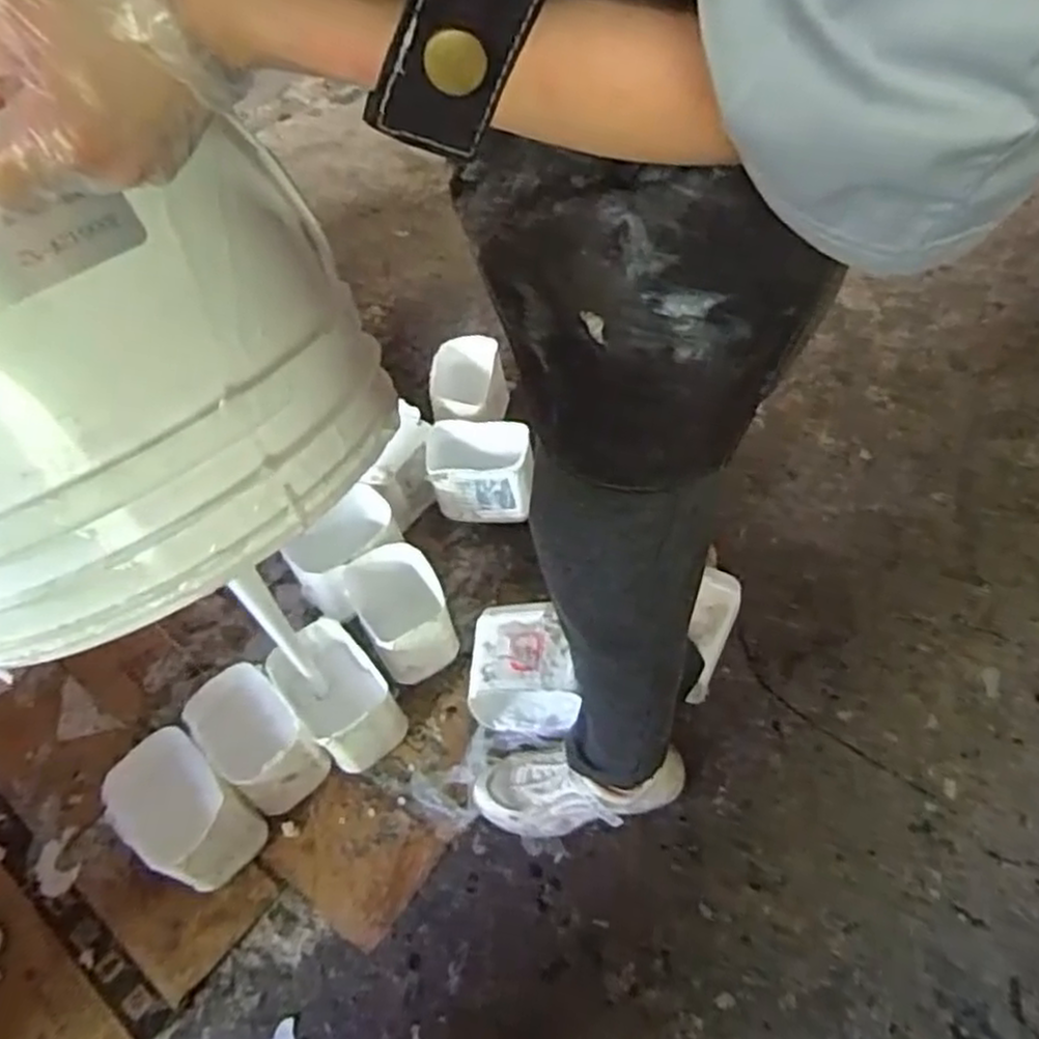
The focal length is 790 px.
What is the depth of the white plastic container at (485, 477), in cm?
124.2
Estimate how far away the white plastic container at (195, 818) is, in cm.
95.6
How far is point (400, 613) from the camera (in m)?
1.062
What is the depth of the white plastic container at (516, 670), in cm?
106.5
